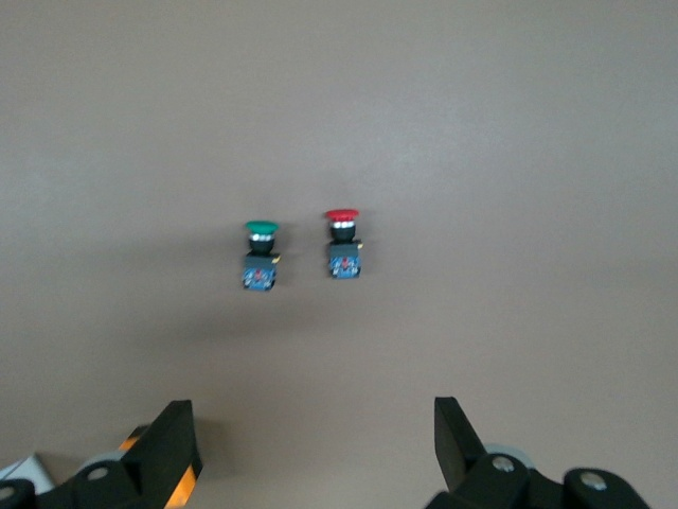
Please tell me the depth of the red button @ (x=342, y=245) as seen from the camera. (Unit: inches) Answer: 18.7 inches.
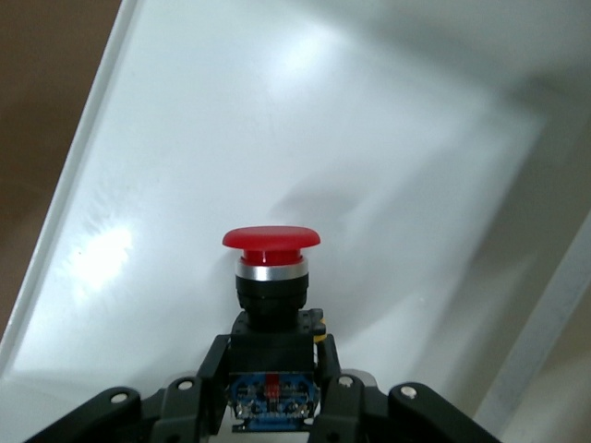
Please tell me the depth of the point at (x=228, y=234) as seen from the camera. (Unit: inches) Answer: 5.8 inches.
